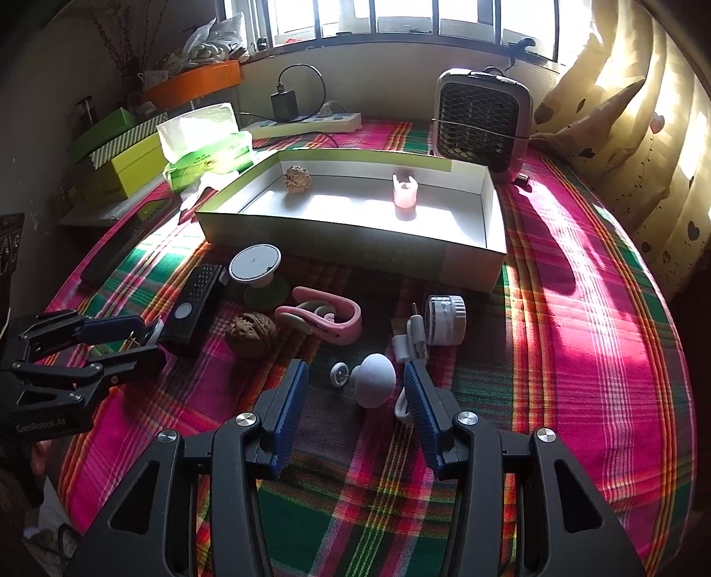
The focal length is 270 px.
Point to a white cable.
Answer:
(411, 346)

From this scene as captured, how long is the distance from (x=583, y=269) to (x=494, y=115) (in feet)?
0.600

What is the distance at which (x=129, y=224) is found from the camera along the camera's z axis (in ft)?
0.898

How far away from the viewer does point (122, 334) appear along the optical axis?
0.148 m

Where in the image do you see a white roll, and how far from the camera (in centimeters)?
(447, 320), 13.2 centimeters

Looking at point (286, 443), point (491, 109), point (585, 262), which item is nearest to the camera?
point (286, 443)

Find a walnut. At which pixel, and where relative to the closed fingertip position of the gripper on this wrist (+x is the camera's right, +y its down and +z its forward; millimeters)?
(297,179), offset (-57, -156, 125)

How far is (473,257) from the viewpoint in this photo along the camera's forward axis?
151 millimetres

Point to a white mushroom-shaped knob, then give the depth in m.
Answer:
[373,382], 0.112 m

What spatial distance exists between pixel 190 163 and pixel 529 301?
44.9 cm

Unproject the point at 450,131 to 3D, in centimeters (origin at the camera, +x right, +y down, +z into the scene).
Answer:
(11.3, -19.4, 26.1)

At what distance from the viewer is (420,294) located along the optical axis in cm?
17.3

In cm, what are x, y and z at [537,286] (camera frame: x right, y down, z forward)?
(13.7, -0.8, 17.0)

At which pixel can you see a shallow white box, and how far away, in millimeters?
(338, 235), 173 millimeters

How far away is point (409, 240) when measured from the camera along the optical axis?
158 mm

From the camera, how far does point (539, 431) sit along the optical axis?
64 mm

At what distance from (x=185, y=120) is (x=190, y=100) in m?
0.293

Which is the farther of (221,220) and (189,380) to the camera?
(221,220)

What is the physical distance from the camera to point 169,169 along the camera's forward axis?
1.020ft

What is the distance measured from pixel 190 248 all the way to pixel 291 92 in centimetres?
42.0

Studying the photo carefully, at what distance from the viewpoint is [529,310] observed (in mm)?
157

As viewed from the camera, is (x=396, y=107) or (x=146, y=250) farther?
(x=396, y=107)
